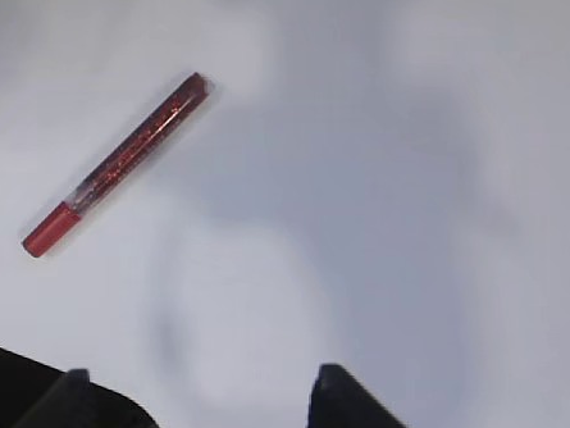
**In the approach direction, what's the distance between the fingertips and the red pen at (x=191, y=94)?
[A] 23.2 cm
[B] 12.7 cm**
A

